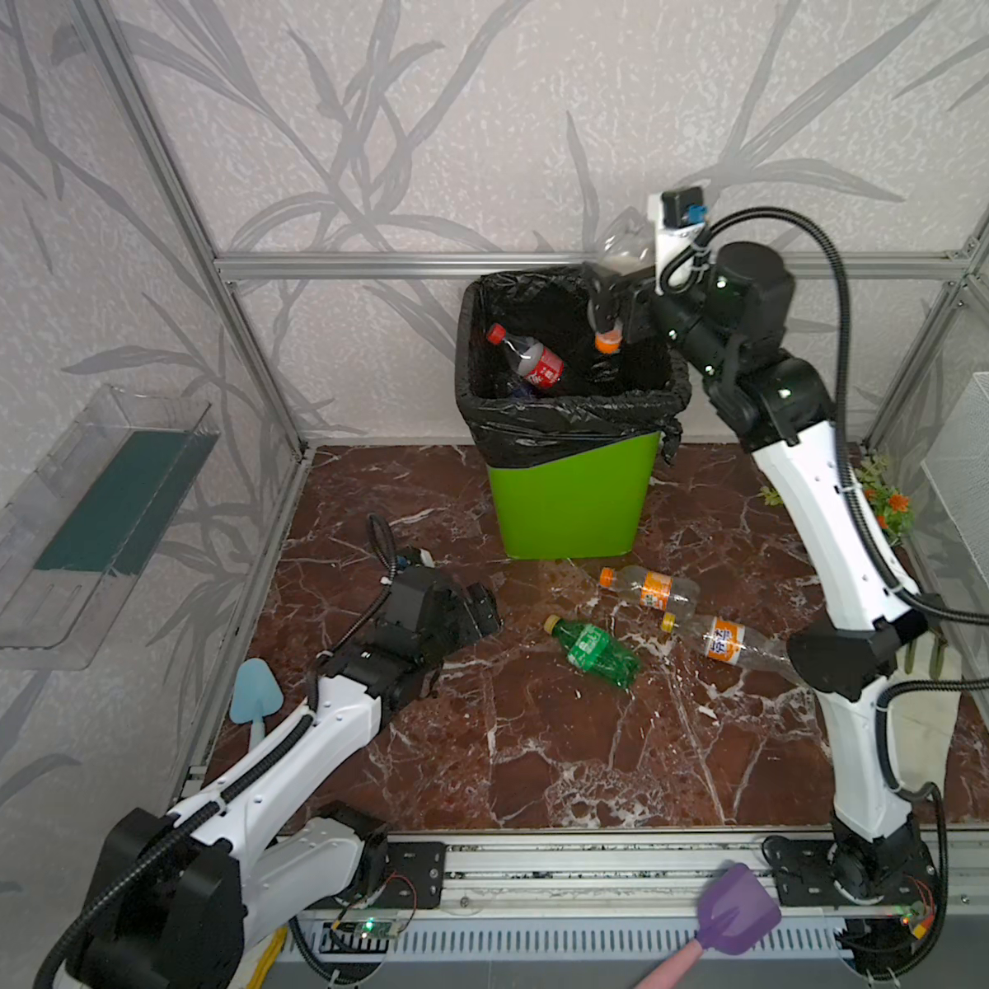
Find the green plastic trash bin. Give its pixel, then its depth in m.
(588, 503), 0.957 m
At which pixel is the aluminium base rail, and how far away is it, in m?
(480, 893), 0.740 m
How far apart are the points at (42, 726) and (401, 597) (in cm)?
43.5
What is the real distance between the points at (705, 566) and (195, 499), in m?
0.85
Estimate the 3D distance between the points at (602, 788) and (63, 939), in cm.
59.3
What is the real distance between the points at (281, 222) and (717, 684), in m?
0.97
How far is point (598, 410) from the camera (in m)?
0.75
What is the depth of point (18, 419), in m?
0.64
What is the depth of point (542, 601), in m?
1.00
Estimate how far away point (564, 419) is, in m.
0.75
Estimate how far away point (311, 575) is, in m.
1.06
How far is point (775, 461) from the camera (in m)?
0.54
